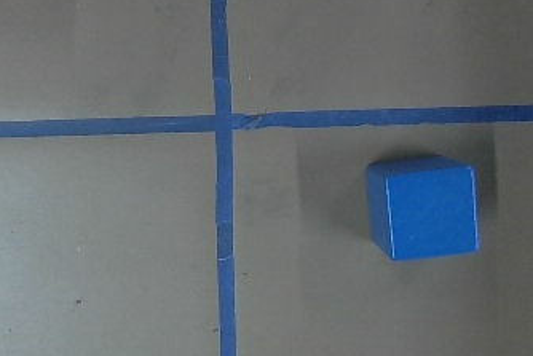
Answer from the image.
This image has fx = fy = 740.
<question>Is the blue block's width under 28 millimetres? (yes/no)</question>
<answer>no</answer>
